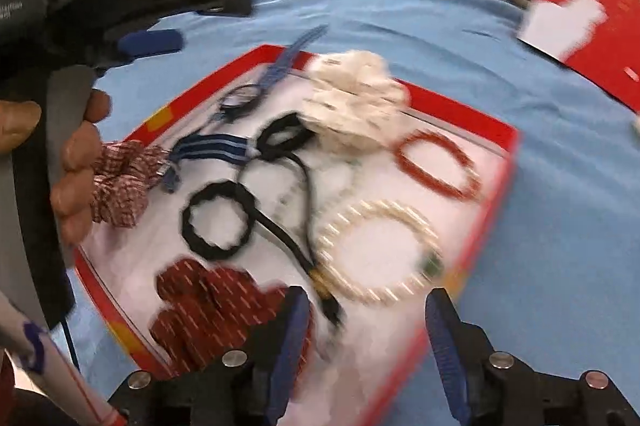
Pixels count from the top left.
Query: What's the actual width across the cream scrunchie near x=354, y=105? Tell me briefly.
Result: 0.068 meters, roughly.
